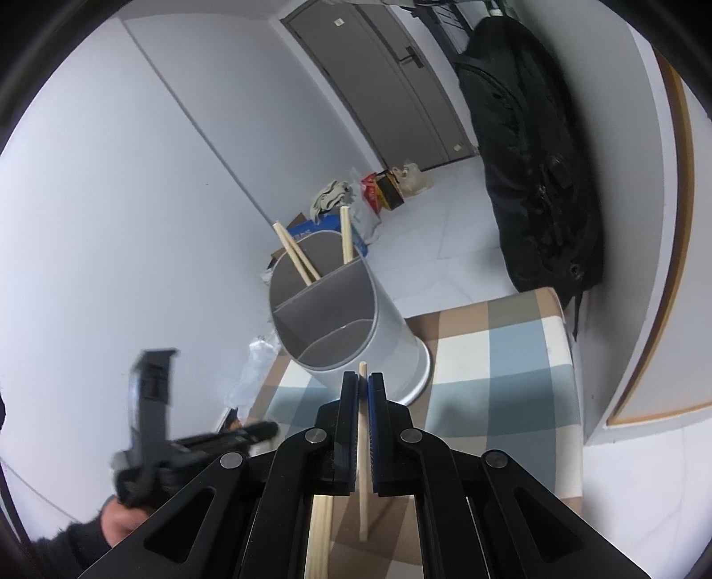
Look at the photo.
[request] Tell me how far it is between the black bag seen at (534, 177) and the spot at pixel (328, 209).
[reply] I get 131.6 centimeters.
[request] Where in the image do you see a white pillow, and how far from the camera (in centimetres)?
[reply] This photo doesn't show any white pillow.
